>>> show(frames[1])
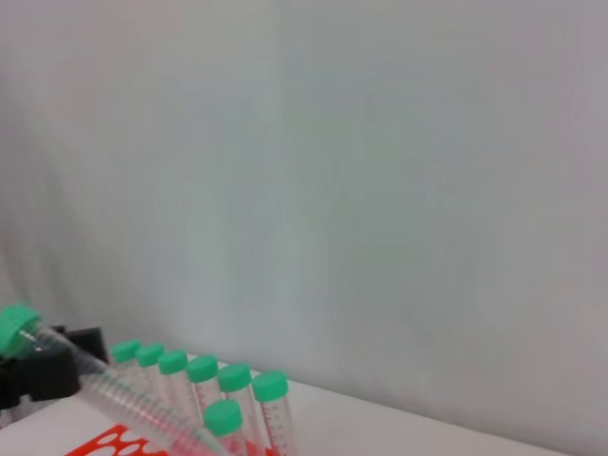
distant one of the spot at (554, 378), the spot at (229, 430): the spot at (554, 378)
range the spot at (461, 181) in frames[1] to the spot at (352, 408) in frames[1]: 0.230 meters
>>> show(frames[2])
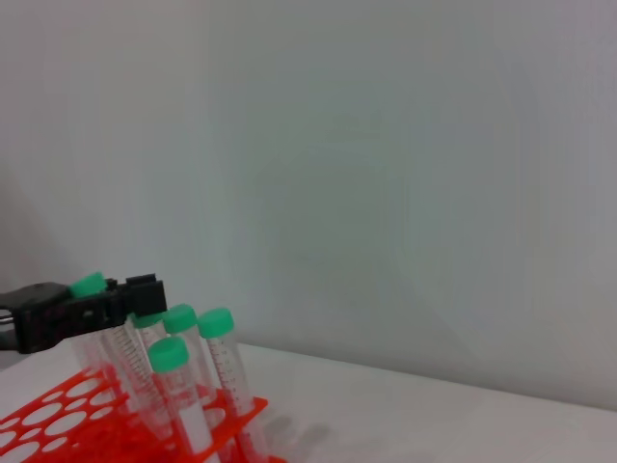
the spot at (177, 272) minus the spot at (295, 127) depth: 0.152 meters
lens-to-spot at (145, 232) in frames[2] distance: 0.587 meters
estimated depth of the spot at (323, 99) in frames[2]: 0.406 meters
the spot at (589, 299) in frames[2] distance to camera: 0.352 meters
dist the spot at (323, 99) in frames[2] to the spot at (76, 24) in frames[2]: 0.271 meters
